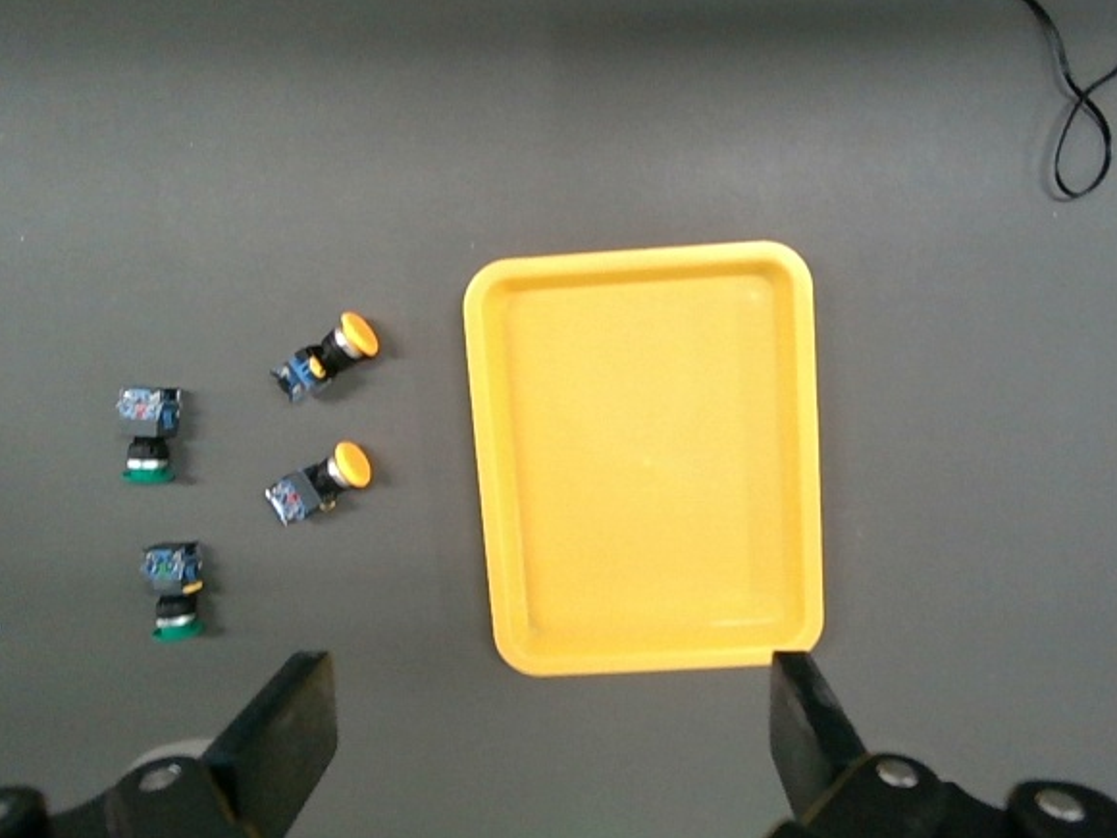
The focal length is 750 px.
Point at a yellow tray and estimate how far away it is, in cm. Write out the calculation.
Pixel: (642, 453)
Endpoints: (635, 251), (661, 672)
Size in pixels = √((661 − 635)² + (672 − 251)²) = 422 px
True size ≈ 33.7 cm
Depth = focal length × true size ÷ size in pixels = 750 × 33.7 ÷ 422 = 59.9 cm
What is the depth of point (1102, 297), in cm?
58.2
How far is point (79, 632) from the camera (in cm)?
65.6
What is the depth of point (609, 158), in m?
0.584
